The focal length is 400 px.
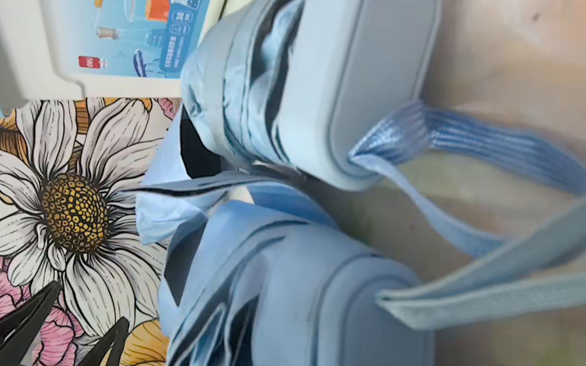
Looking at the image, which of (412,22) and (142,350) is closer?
(412,22)

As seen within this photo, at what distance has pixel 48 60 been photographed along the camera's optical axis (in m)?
0.312

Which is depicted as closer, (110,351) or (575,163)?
(575,163)

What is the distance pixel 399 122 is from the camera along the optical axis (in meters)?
0.091

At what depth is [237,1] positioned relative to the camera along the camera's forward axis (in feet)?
0.912

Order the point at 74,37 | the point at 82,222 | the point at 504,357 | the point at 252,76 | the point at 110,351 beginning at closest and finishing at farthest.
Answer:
1. the point at 504,357
2. the point at 252,76
3. the point at 74,37
4. the point at 110,351
5. the point at 82,222

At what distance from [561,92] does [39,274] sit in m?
0.608

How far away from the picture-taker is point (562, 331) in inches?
3.12

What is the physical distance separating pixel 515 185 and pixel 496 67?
0.026m

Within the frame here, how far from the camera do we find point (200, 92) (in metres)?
0.175

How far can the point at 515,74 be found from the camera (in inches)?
3.43

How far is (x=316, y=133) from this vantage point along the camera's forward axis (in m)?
0.095

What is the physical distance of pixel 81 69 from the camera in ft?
1.086

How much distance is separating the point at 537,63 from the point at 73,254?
23.27 inches

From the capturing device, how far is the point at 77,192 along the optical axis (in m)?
0.546

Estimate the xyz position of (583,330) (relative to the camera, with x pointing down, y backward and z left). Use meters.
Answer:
(0.026, -0.076, -0.056)

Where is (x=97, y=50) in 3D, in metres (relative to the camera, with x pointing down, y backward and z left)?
(-0.098, -0.315, 0.154)

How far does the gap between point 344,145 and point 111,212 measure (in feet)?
1.786

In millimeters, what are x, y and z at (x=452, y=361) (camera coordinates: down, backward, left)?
(44, -105, -42)

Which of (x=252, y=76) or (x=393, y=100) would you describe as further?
(x=252, y=76)

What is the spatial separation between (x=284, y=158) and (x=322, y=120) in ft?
0.082

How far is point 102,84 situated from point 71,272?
29.8 centimetres

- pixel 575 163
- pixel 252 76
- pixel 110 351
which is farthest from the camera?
pixel 110 351
